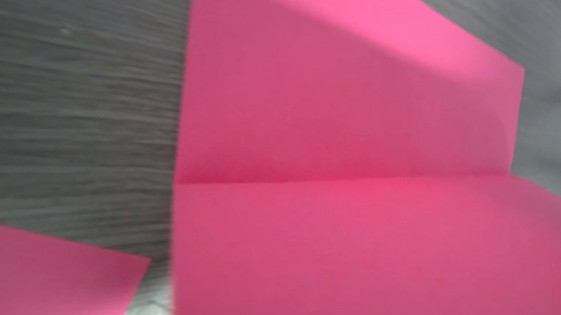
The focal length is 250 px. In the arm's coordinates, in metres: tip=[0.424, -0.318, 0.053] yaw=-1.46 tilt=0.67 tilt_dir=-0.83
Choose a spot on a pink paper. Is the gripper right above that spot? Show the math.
Pink paper: at (37, 293)
Where the gripper would land: (271, 253)
Offset right in the image ~ -0.079 m
Offset up in the image ~ 0.010 m (as if seen from straight overhead; perspective puts the point's pixel below the landing spot)
Image right, in the arm's axes = (cos(yaw), sin(yaw)) = (cos(-1.46), sin(-1.46)) = (0.111, -0.994)
Image up, in the arm's axes = (-sin(yaw), cos(yaw)) = (0.994, 0.111)
Move = offset right * image right + offset up * image up = -0.079 * (0.111, -0.994) + 0.010 * (0.994, 0.111) = (0.001, 0.080) m
Target = tip + move = (0.424, -0.318) + (0.001, 0.080) = (0.425, -0.238) m
Distance to move = sqrt(0.001**2 + 0.080**2) = 0.080 m
Lined up (within 0.02 m)? 0.080 >= 0.02, so no
